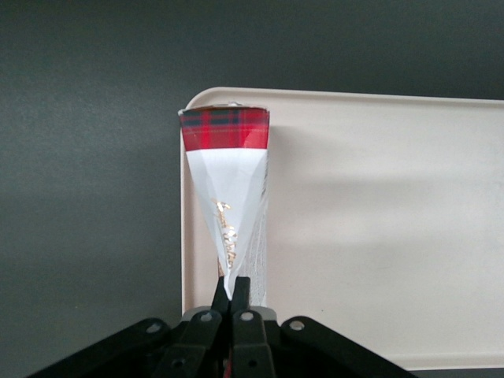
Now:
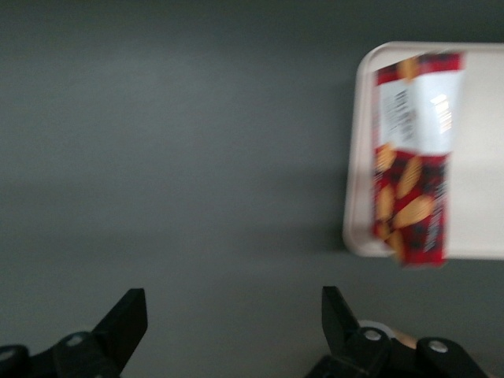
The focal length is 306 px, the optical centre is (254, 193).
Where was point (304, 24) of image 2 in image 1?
[100, 58]
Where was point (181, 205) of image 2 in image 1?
out of view
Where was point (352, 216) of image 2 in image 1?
hidden
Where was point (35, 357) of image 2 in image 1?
on the gripper
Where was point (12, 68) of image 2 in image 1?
out of view
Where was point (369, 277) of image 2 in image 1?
out of view
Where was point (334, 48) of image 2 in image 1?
[147, 92]
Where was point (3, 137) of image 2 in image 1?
out of view
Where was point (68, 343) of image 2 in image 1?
on the gripper
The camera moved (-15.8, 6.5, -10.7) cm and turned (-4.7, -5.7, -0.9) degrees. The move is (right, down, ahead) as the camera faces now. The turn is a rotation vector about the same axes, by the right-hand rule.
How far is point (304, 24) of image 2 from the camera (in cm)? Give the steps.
Match in image 1: (100, 58)
Lens distortion: small
With the camera's turn undone = (100, 58) rotated by (4.7, 5.7, 0.9) degrees = (133, 31)
Disparity in x = 133 − 304 = -171 px
Pixels from centre = 133 − 254 = -121 px
Depth = (focal length × move right − pixels from centre × move ahead) ÷ disparity = (306 × (-15.8) − (-121) × (-10.7)) ÷ (-171) = (-4834.8 − 1294.7) ÷ (-171) = -6129.5 ÷ (-171) = 35.8 cm
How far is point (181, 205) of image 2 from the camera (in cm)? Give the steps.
Match in image 1: out of view, so can't triangulate
Depth ≈ 41.1 cm
